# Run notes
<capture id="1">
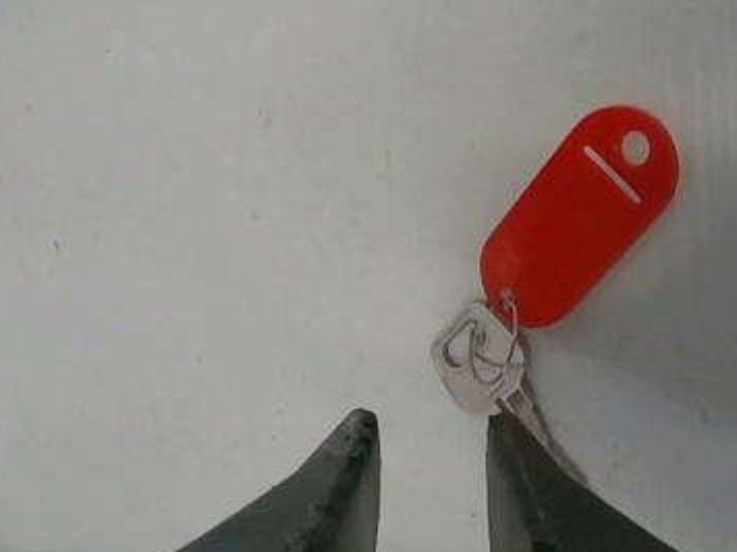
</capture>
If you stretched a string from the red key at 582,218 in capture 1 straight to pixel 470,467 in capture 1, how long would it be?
6.6 cm
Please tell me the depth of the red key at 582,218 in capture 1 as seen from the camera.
14.7 cm
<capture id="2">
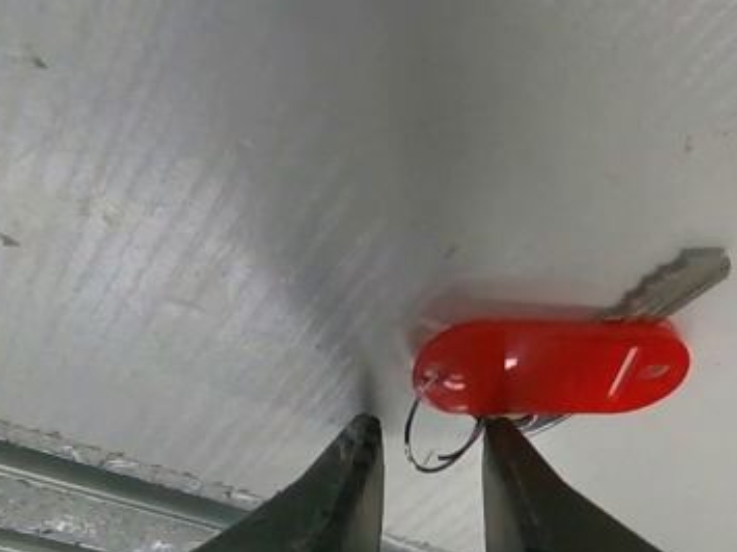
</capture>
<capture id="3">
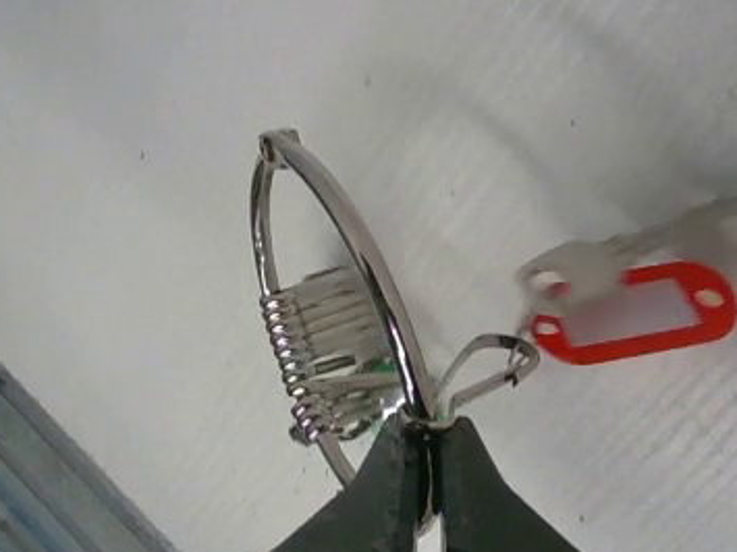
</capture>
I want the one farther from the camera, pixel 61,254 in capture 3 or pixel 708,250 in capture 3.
pixel 61,254 in capture 3
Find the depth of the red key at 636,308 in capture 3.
19.0 cm
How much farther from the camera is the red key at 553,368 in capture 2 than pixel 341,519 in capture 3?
4.1 cm
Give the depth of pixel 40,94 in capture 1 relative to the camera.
29.3 cm
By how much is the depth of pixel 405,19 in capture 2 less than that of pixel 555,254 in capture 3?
9.8 cm
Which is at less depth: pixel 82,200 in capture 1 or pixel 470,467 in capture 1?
pixel 470,467 in capture 1
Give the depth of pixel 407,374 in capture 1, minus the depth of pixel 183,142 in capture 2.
7.9 cm
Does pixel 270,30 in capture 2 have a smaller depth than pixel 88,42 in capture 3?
yes
